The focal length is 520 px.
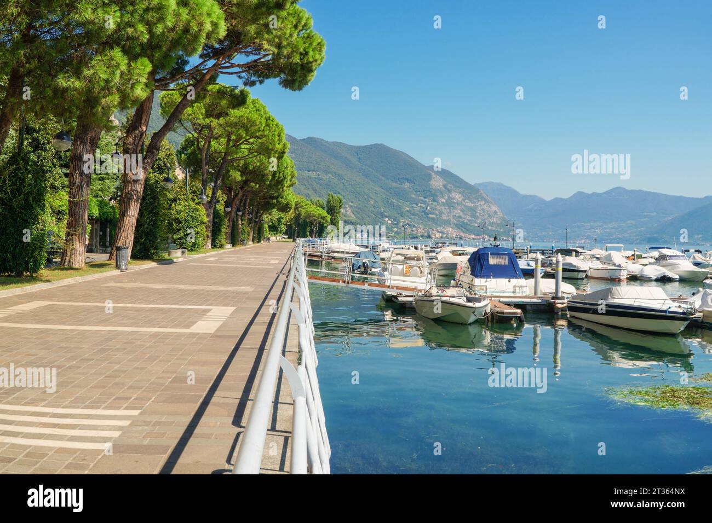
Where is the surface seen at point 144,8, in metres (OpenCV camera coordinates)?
(-5.39, -6.46, 13.27)

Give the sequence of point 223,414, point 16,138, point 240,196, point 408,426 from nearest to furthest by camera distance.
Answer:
point 223,414, point 408,426, point 16,138, point 240,196

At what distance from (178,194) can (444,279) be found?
1052 inches

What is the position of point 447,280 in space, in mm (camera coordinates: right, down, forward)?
(8198, 1737, 46469)

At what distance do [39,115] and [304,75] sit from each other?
35.6 ft

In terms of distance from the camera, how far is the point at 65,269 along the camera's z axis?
16891mm

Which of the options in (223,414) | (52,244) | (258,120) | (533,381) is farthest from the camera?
(258,120)

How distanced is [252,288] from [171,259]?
36.6 feet

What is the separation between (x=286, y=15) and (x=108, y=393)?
59.7ft

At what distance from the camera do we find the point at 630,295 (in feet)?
66.6

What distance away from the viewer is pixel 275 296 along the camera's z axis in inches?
518

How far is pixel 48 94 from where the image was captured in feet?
41.1

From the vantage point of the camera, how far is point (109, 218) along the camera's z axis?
32250mm

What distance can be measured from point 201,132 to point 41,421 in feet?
107

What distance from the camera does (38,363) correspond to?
20.7 ft

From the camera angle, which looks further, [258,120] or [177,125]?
[258,120]

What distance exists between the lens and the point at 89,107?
42.7 ft

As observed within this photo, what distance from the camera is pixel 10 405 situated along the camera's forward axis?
4969mm

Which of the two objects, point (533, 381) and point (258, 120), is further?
point (258, 120)

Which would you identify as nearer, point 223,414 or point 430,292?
point 223,414

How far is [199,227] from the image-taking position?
30469mm

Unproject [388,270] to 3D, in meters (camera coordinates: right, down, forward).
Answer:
(1.78, 0.49, 28.41)

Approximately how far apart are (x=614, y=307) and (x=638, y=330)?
117 cm
